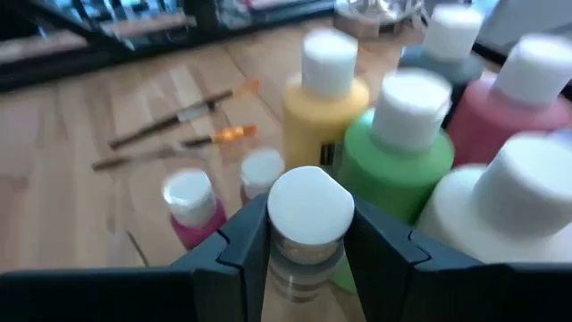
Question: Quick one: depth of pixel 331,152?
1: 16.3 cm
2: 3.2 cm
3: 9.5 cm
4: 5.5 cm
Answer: 1

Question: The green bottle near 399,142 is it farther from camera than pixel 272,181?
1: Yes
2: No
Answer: 2

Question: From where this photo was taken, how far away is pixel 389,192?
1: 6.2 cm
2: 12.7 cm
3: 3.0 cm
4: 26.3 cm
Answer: 2

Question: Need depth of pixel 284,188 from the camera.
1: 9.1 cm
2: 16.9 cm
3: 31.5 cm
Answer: 1

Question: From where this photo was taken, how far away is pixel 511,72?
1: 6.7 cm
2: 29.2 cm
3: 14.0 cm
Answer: 3

